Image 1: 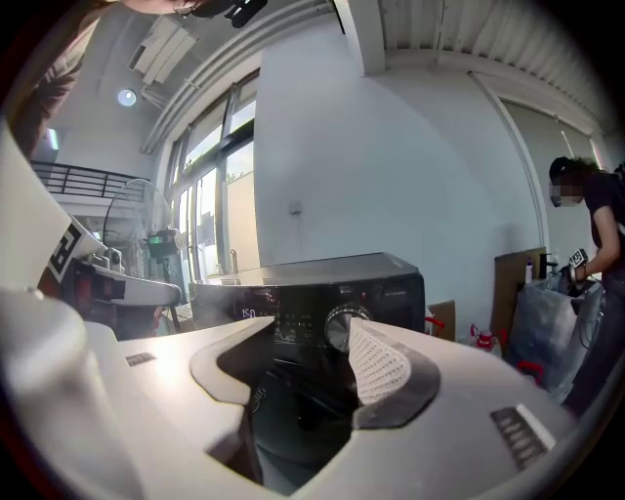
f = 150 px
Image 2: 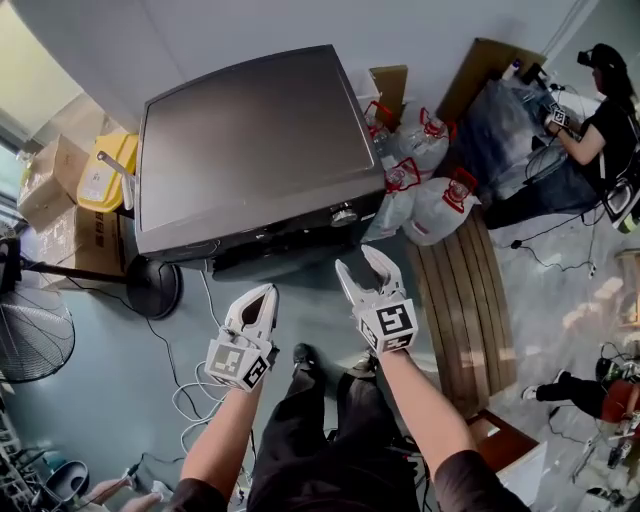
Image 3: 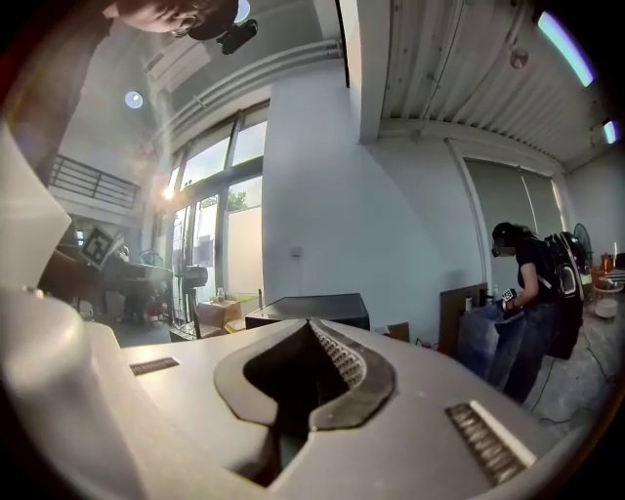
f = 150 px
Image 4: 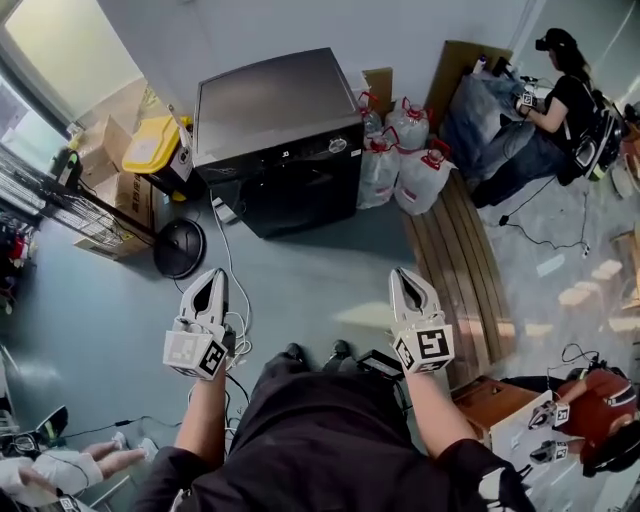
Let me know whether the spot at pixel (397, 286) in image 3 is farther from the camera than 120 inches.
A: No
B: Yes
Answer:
A
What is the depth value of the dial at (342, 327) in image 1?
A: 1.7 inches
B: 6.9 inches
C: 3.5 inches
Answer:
B
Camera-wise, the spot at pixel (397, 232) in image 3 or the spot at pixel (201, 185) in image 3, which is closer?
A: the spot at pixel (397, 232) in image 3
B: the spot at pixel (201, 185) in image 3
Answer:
A
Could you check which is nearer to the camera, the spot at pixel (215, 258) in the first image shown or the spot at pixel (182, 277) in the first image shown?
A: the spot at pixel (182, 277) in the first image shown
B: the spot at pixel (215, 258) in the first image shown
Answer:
B
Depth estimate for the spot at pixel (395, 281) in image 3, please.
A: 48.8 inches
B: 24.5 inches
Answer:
A
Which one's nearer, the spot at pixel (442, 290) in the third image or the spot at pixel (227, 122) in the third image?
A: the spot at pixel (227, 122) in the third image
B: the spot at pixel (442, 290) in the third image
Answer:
B
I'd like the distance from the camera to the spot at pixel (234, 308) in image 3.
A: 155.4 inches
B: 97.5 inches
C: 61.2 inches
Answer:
C
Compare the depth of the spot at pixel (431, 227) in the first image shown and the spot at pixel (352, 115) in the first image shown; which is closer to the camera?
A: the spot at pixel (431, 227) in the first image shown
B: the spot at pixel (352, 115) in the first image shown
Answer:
A
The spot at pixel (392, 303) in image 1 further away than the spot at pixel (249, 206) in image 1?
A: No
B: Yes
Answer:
A
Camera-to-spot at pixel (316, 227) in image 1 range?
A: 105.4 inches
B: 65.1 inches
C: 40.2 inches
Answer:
C
